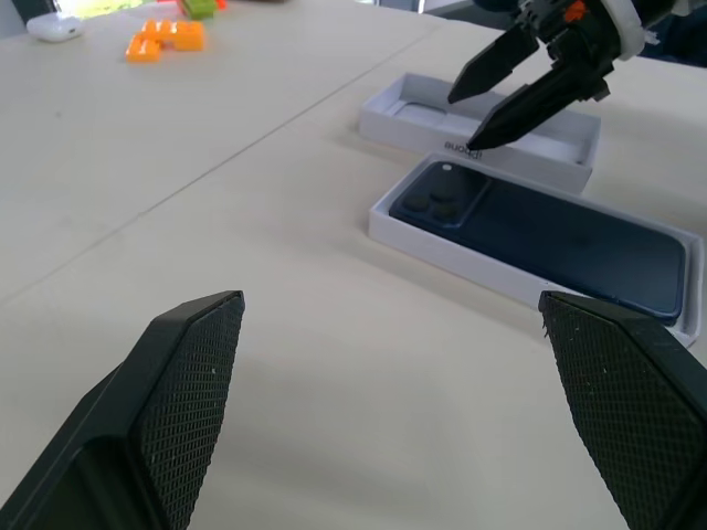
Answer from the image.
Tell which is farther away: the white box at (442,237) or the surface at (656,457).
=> the white box at (442,237)
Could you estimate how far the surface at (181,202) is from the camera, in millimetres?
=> 277 mm
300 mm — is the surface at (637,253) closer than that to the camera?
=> yes
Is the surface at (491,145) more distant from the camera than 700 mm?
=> no
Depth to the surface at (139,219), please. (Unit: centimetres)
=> 26.4 cm
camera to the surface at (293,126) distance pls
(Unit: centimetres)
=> 35.7 cm
